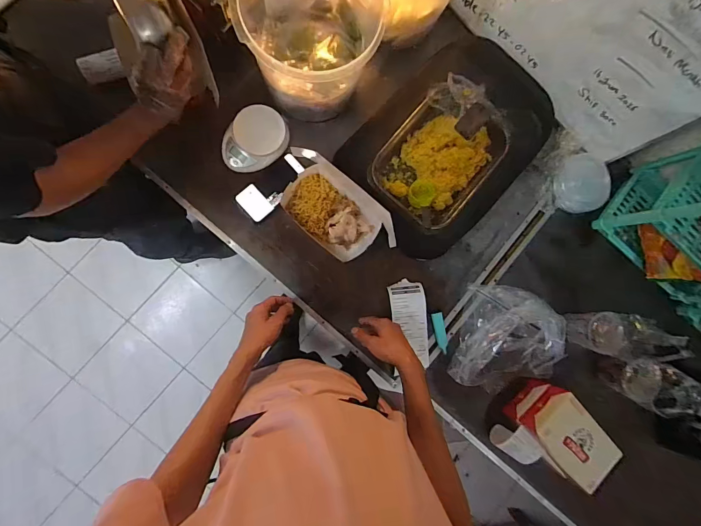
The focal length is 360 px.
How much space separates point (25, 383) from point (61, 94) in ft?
4.409

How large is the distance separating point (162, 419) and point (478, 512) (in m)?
1.495

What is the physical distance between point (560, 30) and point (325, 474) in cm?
88.5

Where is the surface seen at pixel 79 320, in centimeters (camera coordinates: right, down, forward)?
(-110.0, 23.3, 146.1)

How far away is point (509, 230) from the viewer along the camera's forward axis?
2.797 feet

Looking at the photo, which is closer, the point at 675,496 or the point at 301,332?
the point at 675,496

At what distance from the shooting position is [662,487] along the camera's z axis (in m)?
1.068

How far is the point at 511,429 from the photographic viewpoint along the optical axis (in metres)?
0.798

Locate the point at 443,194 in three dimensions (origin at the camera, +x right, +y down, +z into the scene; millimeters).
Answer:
(209, -153, 806)

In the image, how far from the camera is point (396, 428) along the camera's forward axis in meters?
0.460

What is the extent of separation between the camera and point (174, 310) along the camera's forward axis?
5.007 ft

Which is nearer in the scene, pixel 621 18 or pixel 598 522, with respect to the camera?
pixel 621 18

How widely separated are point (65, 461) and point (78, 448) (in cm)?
6.0

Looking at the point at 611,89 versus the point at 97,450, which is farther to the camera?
the point at 97,450

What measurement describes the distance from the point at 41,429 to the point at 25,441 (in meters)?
0.068

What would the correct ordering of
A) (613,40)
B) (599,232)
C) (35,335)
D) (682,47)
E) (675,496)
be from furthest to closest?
(35,335) → (675,496) → (599,232) → (613,40) → (682,47)

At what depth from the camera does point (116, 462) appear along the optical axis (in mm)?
1454

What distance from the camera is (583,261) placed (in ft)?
2.991

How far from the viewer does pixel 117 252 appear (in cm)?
146.3

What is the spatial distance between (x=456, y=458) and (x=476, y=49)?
1609mm

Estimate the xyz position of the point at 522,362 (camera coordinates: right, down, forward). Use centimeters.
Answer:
(39.7, 23.0, 83.0)

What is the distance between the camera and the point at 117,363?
1493 mm

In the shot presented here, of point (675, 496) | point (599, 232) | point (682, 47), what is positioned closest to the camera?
point (682, 47)
